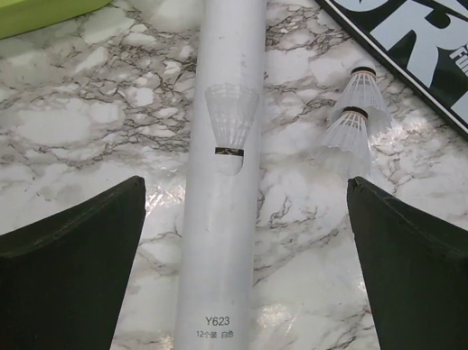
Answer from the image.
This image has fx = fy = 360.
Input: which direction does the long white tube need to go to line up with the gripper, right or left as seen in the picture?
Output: right
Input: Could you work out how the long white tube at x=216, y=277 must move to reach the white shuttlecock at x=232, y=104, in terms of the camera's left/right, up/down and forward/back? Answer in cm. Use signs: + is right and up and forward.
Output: (+1.1, +14.5, +2.7)
